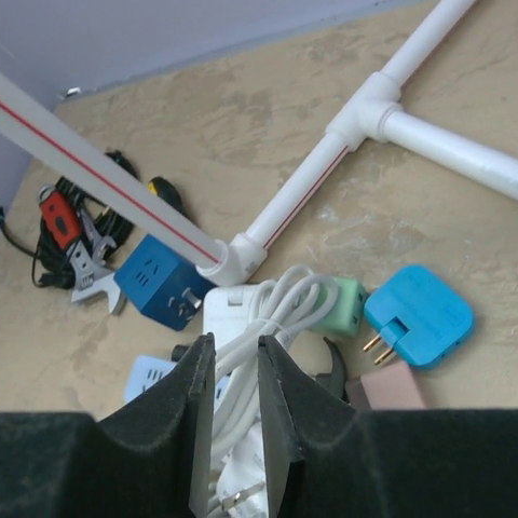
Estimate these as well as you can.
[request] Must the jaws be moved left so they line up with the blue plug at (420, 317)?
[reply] No
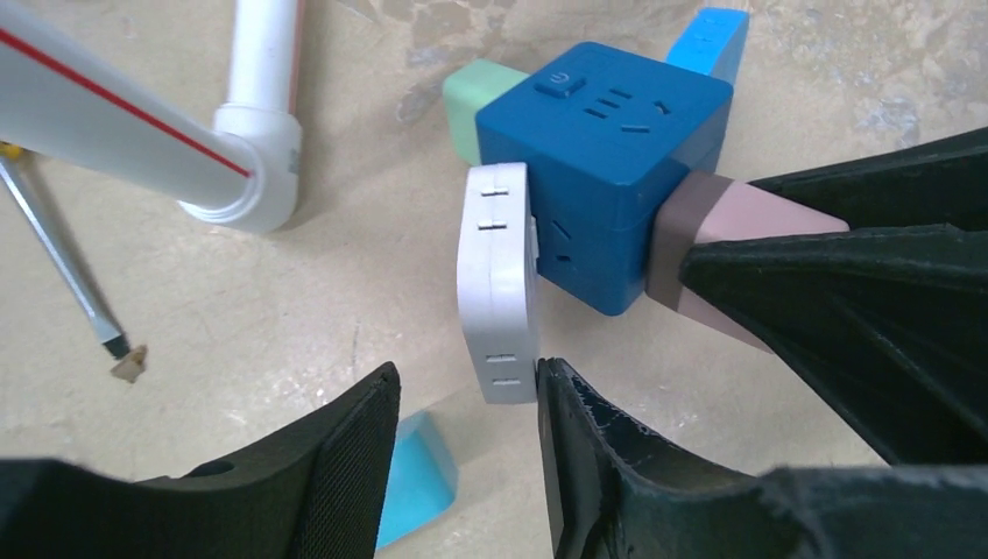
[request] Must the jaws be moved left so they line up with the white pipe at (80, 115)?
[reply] Yes
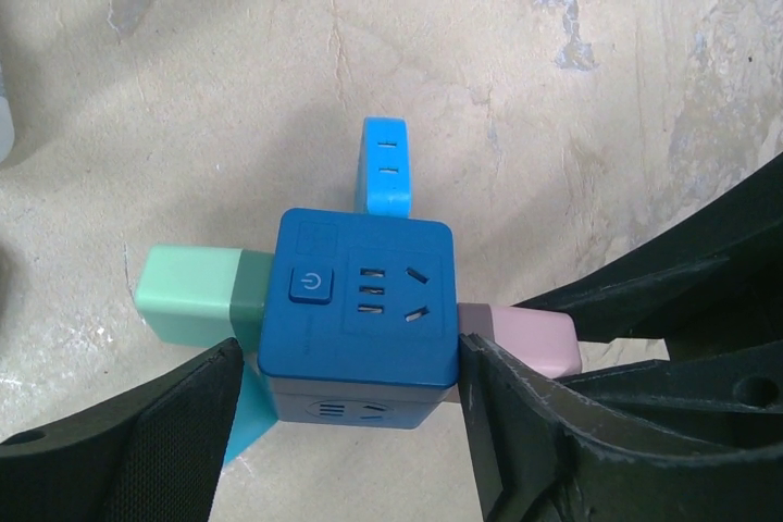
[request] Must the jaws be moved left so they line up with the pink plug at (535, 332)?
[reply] No
